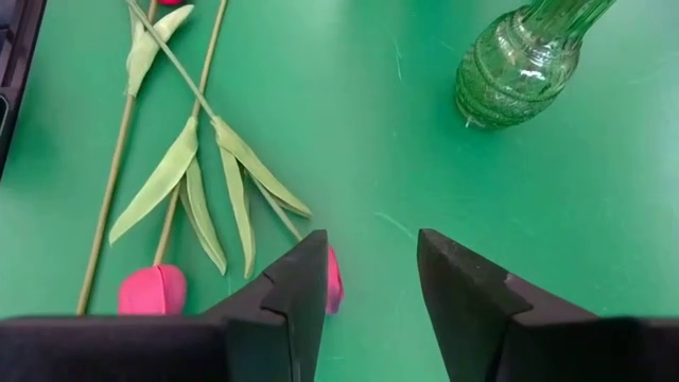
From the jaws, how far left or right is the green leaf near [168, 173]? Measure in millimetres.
left: 124
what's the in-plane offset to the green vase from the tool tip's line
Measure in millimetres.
right: 110, up: 54
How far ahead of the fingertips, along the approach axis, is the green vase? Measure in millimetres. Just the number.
147
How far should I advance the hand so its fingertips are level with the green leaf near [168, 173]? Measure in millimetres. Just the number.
123
